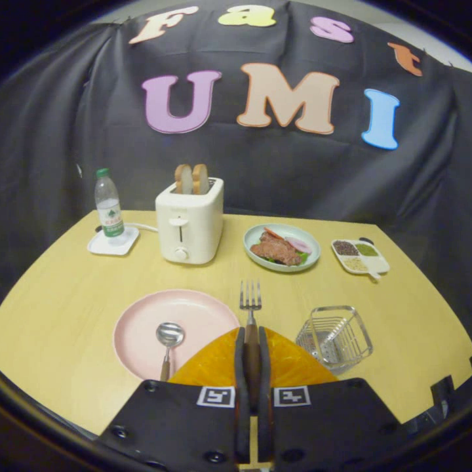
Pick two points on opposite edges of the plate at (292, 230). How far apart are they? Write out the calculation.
Actual span ≈ 20.7 cm
Edge pixels: (243, 242), (319, 253)
Span in the image = √((319 − 243)² + (253 − 242)²) = 77 px
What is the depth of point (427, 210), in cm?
74.7
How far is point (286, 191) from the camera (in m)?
0.791
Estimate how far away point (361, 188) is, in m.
0.770
